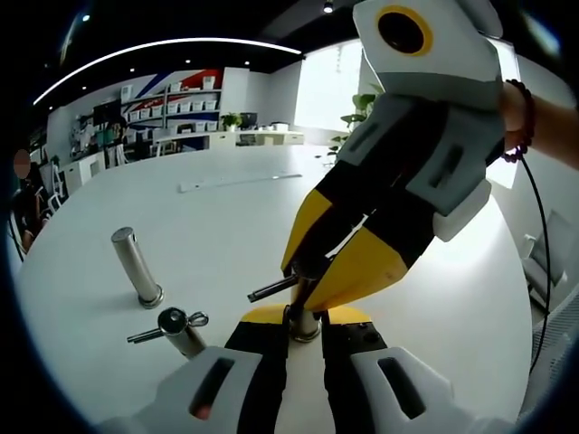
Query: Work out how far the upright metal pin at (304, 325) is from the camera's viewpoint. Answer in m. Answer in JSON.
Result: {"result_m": 0.108}
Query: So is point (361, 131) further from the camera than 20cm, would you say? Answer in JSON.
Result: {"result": false}
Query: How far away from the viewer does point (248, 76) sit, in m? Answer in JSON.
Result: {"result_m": 4.196}
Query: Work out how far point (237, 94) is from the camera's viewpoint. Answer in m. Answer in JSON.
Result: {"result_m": 4.281}
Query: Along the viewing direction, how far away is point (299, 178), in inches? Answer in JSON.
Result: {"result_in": 17.7}
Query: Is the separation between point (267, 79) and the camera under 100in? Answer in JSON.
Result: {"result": false}
